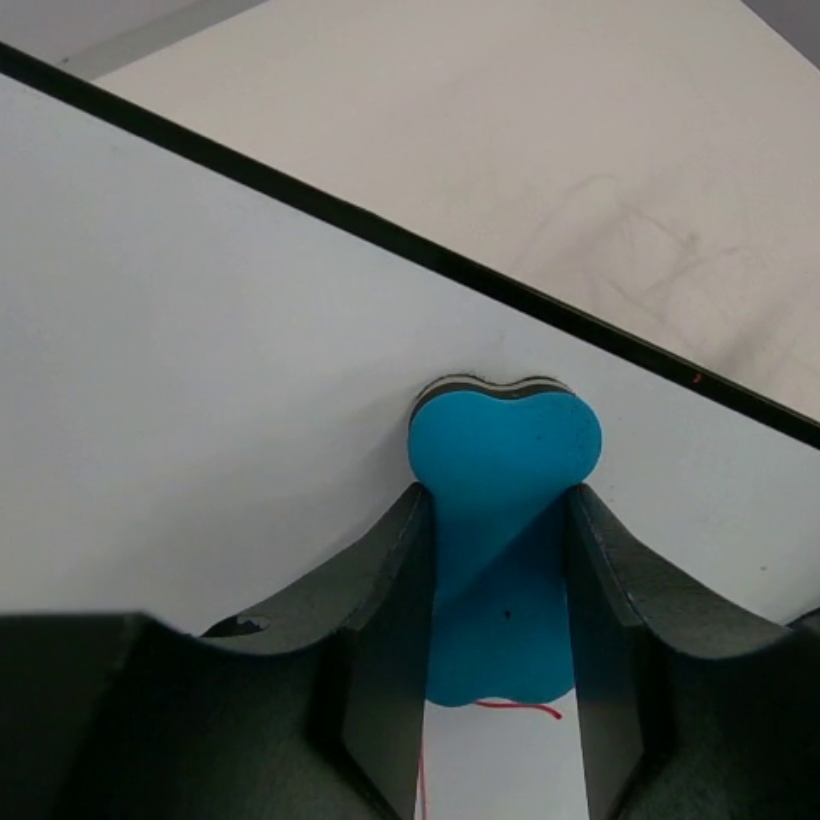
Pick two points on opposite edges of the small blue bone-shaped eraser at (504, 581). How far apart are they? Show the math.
Actual size ≈ 6.9 cm
Endpoints: (504, 386), (504, 697)
Size in pixels = 697 − 386 = 311 px
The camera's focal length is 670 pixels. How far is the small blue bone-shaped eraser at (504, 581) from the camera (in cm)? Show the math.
Depth = focal length × actual size ÷ size in pixels = 670 × 6.9 ÷ 311 = 14.9 cm
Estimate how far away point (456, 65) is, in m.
0.370
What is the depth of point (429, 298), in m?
0.145
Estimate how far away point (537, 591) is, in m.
0.145
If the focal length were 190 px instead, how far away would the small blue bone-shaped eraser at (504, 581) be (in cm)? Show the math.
Depth = focal length × actual size ÷ size in pixels = 190 × 6.9 ÷ 311 = 4.2 cm
